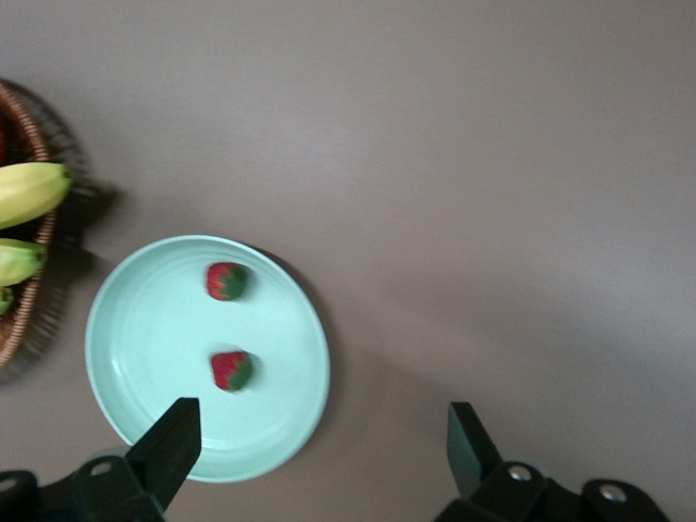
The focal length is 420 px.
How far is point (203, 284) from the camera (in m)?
0.342
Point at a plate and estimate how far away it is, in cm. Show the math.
Location: (147, 326)
Opposite edges: (96, 294), (320, 418)
Apparent size = √((320 − 96)² + (418 − 294)²) = 256 px
Physical size ≈ 20.1 cm
Depth = focal length × physical size / apparent size = 420 × 20.1 / 256 = 33.0 cm
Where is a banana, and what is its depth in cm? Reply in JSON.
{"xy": [28, 191], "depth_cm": 28.7}
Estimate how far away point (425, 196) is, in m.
0.315
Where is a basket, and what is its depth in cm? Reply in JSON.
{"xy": [22, 315], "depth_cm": 33.3}
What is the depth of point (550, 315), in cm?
31.3
